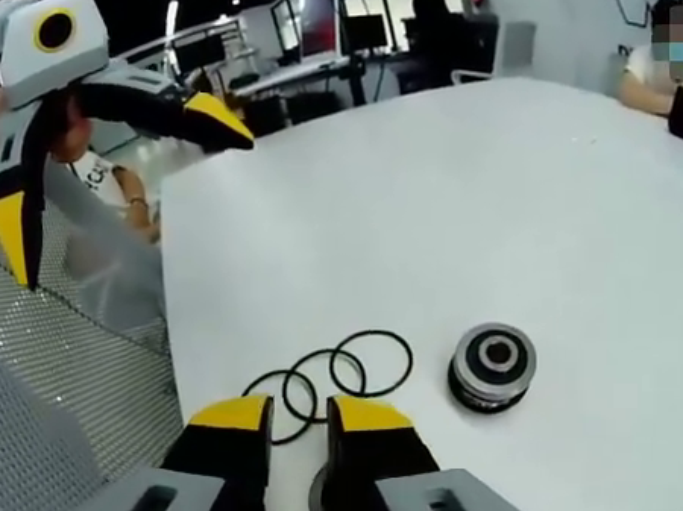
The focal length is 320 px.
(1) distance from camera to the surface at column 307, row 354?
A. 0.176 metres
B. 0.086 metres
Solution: A
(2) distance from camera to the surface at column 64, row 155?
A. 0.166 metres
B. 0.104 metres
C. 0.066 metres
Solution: A
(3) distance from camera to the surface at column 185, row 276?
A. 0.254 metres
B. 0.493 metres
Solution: A
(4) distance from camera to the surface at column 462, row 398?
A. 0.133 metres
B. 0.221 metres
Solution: A
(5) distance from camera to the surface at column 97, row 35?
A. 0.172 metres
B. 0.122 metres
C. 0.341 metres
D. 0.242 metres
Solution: B
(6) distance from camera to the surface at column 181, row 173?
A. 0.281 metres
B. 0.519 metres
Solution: B
